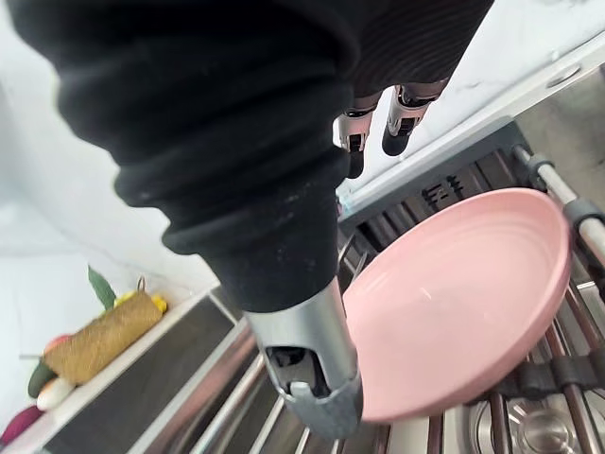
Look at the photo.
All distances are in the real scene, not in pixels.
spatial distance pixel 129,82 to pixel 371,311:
29 cm
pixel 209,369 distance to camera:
26 cm
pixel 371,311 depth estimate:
30 cm
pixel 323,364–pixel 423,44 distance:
8 cm
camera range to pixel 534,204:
19 cm
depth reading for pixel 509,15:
35 cm
